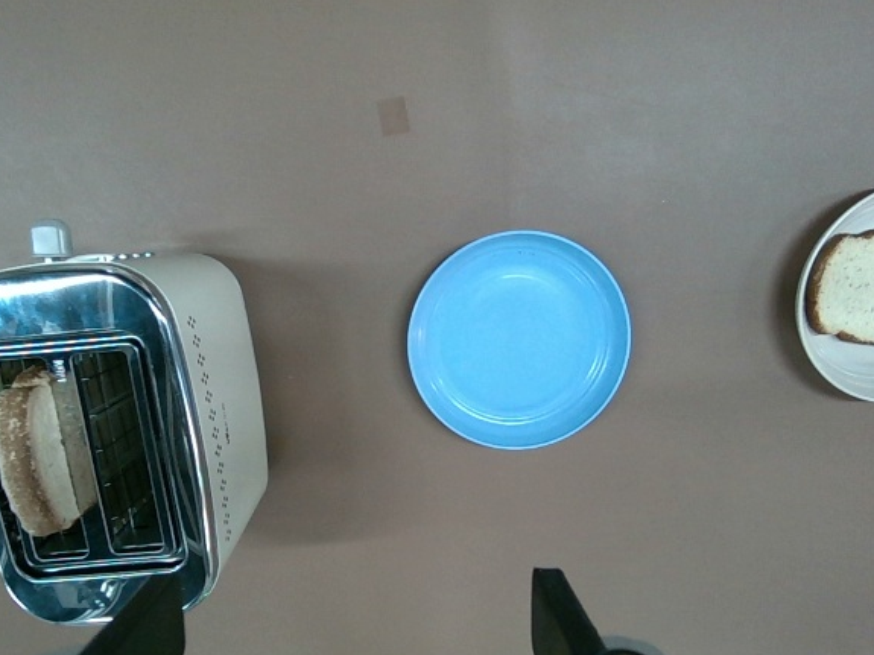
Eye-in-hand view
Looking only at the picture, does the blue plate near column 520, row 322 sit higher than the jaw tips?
Yes
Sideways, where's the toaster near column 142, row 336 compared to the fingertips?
14.9 centimetres left
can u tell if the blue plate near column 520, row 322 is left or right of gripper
Right
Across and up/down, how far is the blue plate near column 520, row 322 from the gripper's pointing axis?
12.1 centimetres right, 6.2 centimetres up
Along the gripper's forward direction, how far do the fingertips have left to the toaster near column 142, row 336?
~20.4 centimetres
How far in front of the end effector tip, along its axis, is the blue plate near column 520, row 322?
~38.0 centimetres
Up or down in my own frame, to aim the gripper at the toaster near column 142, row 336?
Up
